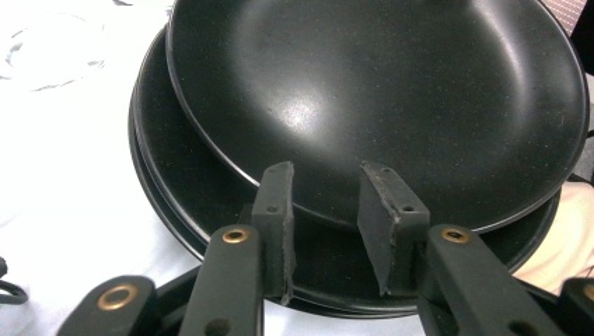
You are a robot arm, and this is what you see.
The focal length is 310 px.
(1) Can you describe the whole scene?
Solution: Several round, black, shallow dishes or pans are stacked on a white surface, with the top one sitting off-center. Two dark gripper fingers reach in from the bottom of the view. A faint, clear, rounded shape is visible at the upper left.
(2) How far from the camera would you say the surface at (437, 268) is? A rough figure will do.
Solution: 0.06 m.
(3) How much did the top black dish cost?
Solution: Can't tell from the photo.
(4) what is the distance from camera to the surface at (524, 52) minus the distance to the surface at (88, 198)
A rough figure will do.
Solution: 0.04 m.
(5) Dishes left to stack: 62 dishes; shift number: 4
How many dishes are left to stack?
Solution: 62 dishes
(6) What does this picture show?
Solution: A robot gripper is positioned at a stack of round, black, shallow dishes or pans on a white surface.
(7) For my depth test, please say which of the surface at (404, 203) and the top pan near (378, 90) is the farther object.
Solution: The top pan near (378, 90).
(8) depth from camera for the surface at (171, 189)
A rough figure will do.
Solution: 0.10 m.
